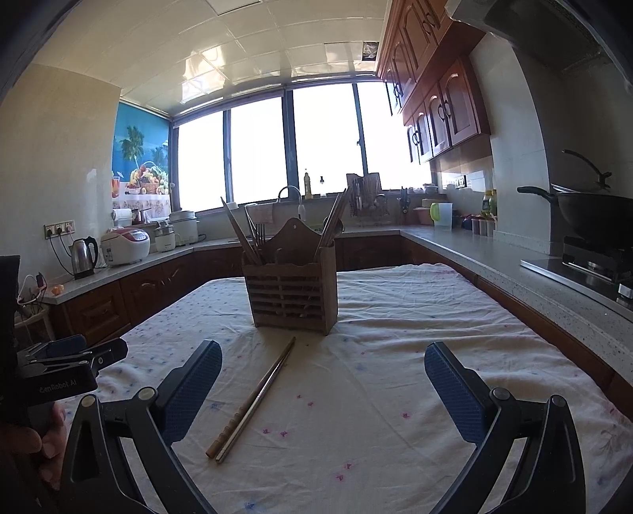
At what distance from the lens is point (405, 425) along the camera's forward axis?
0.605 ft

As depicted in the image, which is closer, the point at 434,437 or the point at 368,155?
the point at 434,437

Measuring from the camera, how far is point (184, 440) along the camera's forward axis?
0.552 ft

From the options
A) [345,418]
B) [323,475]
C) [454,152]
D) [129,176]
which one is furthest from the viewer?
[129,176]

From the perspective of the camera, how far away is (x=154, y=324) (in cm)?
44.2

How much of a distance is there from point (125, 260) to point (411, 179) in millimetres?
2277

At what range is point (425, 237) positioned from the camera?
1.002 m

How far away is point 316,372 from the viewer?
288 mm

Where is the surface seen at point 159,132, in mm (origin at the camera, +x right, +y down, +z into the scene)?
(-1719, -1474, 1846)

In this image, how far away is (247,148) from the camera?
6.991 ft

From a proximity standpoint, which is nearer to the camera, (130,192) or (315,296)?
(315,296)

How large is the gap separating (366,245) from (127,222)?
1843mm

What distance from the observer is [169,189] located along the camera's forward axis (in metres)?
2.164

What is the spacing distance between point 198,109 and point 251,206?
4.624 ft

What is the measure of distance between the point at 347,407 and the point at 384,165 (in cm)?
220.4

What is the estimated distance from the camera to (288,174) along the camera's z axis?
213.9 cm

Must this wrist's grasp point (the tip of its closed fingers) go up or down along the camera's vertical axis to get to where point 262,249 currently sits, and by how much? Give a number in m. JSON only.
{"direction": "up", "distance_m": 0.078}

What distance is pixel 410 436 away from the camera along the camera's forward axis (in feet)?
0.560

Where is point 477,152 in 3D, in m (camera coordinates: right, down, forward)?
(0.874, -0.669, 1.037)

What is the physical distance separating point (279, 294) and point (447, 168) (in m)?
1.905

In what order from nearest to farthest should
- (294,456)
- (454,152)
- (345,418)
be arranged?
(294,456)
(345,418)
(454,152)

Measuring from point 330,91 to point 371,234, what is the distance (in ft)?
5.288

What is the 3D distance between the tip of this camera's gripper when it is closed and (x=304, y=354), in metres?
0.221

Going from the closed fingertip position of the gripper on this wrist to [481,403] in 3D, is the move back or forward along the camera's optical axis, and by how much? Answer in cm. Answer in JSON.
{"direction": "back", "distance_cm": 7.1}

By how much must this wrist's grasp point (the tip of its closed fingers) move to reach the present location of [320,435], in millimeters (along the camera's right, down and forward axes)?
(-2, 114, 58)

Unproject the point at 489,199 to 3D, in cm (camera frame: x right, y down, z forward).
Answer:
(92.3, -39.8, 106.5)

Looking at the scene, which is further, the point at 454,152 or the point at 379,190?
the point at 379,190
